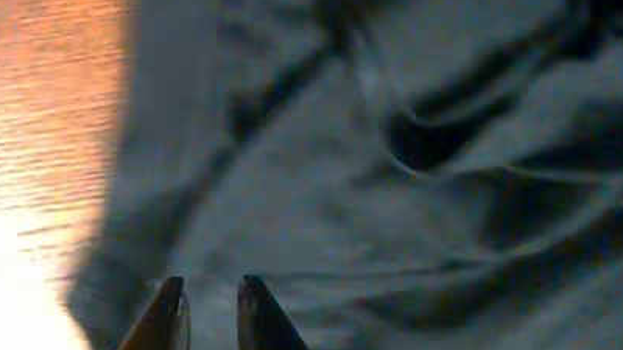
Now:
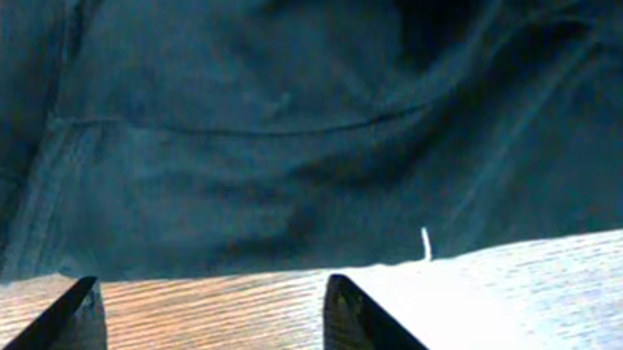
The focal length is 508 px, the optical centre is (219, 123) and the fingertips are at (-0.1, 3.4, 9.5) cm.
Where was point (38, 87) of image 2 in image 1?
[149, 239]
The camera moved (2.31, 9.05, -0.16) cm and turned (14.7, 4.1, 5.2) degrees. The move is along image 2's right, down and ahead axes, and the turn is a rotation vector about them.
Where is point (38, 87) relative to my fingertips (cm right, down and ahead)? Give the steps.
In image 1: (149, 239)
Lens distortion: small
With the camera's turn undone = (149, 239) rotated by (-14.7, -4.1, -5.2) degrees = (121, 399)
Disparity in y = 399 - 87 = 312 px
Pixels from centre = 399 - 123 = 276 px
Depth = (focal length * move down - pixels from centre * move ahead) / disparity = (508 * 9.05 - 276 * (-0.16)) / 312 = (4597.4 - (-44.16)) / 312 = 4641.56 / 312 = 14.9 cm
Right of the camera = (x - centre x) * depth / focal length = (38 - 219) * 14.9 / 508 = -5.3 cm
Down from the camera = (y - centre y) * depth / focal length = (87 - 123) * 14.9 / 508 = -1.1 cm
From the fingertips = (right, down, depth) - fingertips = (-5.3, -1.1, 14.9) - (-0.1, 3.4, 9.5) = (-5.2, -4.5, 5.4) cm
Would closing now pinch that exact spot? no
